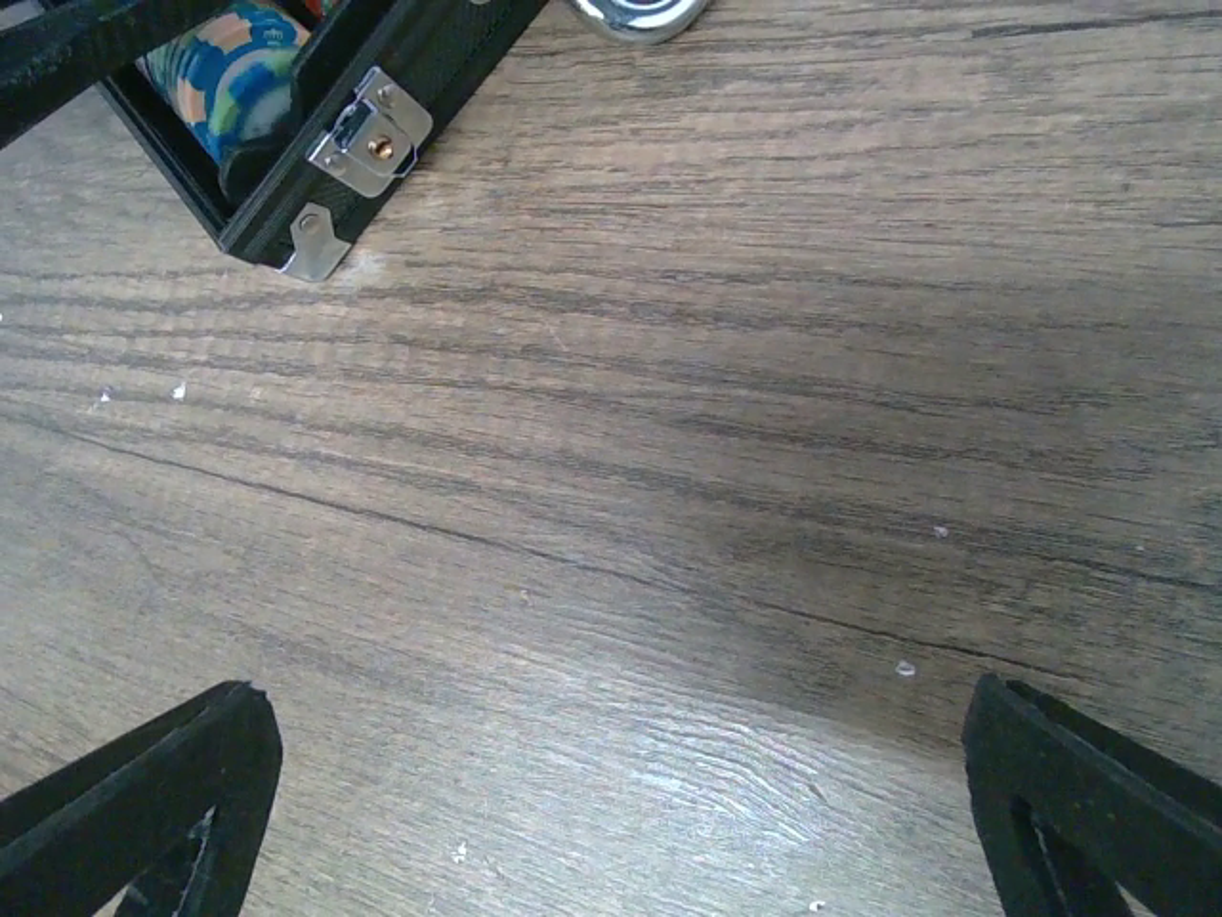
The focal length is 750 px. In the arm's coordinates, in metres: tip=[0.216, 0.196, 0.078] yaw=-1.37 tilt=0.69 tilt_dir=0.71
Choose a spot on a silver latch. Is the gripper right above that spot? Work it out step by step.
Silver latch: at (375, 138)
Going straight down, the gripper lands at: (737, 667)
Error right in the image ≈ -0.078 m
Error up in the image ≈ 0.121 m
Image right, in the arm's axes = (cos(yaw), sin(yaw)) = (cos(-1.37), sin(-1.37)) = (0.199, -0.980)
Image up, in the arm's axes = (-sin(yaw), cos(yaw)) = (0.980, 0.199)
Move = error right × image right + error up × image up = -0.078 × (0.199, -0.980) + 0.121 × (0.980, 0.199) = (0.103, 0.101) m
New position = tip + move = (0.216, 0.196) + (0.103, 0.101) = (0.319, 0.297) m
Distance to move = √(0.103² + 0.101²) = 0.144 m
Lined up (within 0.02 m)? 0.144 ≥ 0.02, so no
